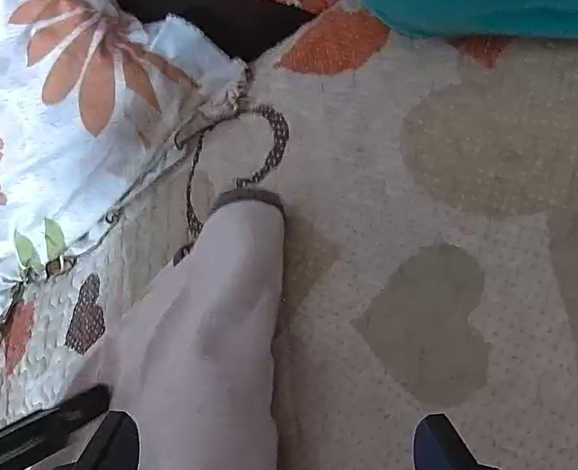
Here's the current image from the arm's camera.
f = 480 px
<question>Camera-to-spot at pixel (246, 409) range in cm?</question>
<answer>19.7 cm</answer>
<question>is the spot at pixel (95, 172) more distant from the lens than the white floral pillow at pixel (27, 68)
Write 1 for yes and 0 for no.</question>
<answer>1</answer>
<question>What's the z-distance of the spot at pixel (273, 432) from the camera in cm?</question>
<answer>20.0 cm</answer>
<question>Where in the image do you see a grey cuff, and how far from the camera (in cm)?</question>
<answer>(248, 202), 26.9 cm</answer>
